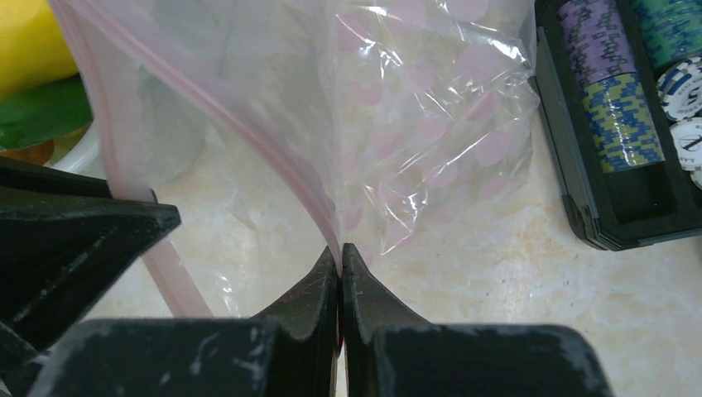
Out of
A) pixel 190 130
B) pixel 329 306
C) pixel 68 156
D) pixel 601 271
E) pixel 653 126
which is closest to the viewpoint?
pixel 329 306

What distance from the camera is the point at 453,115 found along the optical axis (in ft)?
1.051

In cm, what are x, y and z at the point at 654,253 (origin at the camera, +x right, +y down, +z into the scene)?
(25.8, 4.5, 30.0)

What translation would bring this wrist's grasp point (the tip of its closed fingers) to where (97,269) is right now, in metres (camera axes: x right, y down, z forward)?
(-0.109, 0.010, 0.008)

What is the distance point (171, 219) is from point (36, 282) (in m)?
0.061

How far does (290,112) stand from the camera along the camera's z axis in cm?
36.1

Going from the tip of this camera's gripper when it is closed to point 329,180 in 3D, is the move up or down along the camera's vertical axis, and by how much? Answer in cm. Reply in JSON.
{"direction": "up", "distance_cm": 4.0}

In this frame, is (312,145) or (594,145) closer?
(594,145)

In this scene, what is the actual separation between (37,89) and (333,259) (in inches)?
8.53

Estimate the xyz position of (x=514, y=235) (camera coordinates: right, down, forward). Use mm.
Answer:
(147, 31, 320)

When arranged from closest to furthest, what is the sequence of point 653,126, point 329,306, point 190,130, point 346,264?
point 329,306, point 346,264, point 653,126, point 190,130

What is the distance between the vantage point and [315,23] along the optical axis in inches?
13.70

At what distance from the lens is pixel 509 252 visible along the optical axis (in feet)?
1.050

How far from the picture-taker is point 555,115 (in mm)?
293

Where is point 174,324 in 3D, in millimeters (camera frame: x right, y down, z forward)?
(-17, 12, 33)

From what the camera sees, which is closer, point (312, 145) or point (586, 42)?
point (586, 42)

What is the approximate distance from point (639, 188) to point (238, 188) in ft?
1.151

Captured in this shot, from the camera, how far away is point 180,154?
354mm

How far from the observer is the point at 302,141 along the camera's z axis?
360 millimetres

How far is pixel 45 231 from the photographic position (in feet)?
0.426

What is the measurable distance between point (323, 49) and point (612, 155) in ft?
0.861

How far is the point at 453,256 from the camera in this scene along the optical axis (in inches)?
12.91

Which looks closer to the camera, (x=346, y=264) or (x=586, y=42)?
(x=346, y=264)

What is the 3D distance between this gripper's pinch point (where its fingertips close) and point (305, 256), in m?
0.209

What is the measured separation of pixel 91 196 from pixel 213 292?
22.7cm

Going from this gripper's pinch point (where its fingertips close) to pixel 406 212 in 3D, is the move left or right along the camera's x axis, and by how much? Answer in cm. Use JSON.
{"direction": "right", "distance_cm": 5.5}

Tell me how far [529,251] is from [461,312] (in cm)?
8.1
